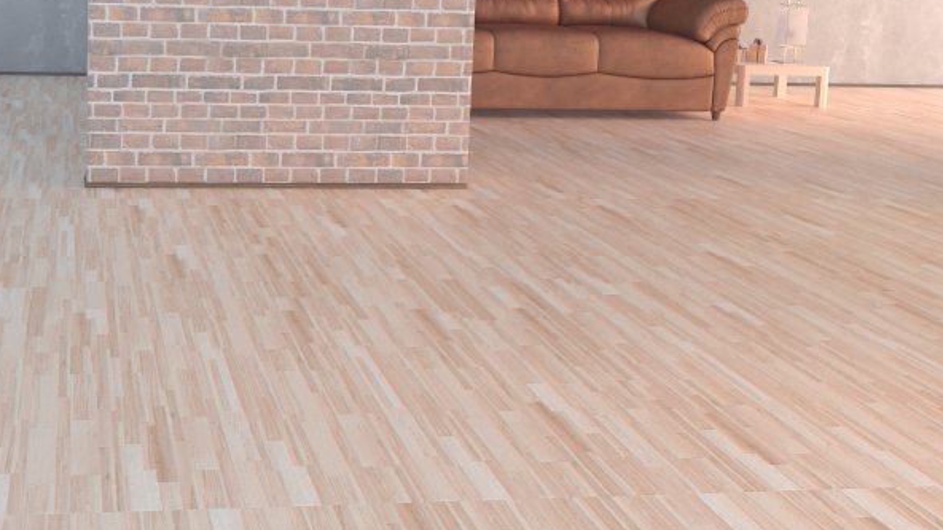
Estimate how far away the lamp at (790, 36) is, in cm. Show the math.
Opposite edges: (789, 2), (785, 61)
Real size ≈ 35.2 cm
Apparent size = √((789 - 785)² + (61 - 2)²) = 59 px
Focal length ≈ 1410 px
Distance from the camera = focal length · real size / apparent size = 1410 · 35.2 / 59 = 841.2 cm
